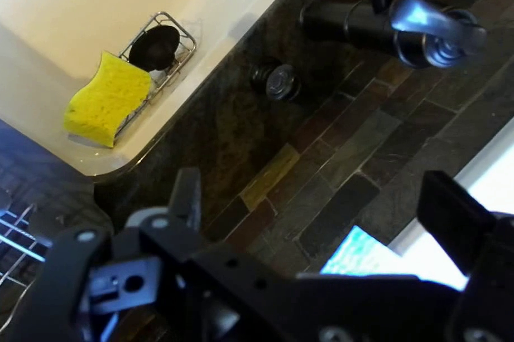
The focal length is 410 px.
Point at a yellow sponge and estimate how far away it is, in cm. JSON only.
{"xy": [110, 97], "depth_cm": 53.9}
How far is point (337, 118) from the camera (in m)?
0.51
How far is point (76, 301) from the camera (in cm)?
8.5
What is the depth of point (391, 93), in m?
0.47
